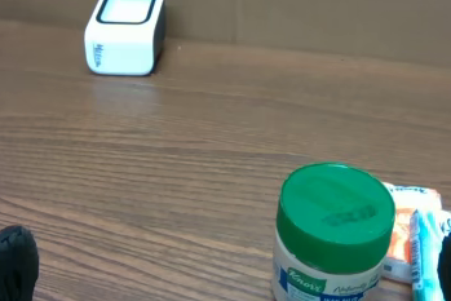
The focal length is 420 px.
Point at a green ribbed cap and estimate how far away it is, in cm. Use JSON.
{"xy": [337, 211], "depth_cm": 23.0}
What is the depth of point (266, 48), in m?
0.63
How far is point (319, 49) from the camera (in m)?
0.62
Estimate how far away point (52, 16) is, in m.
0.72
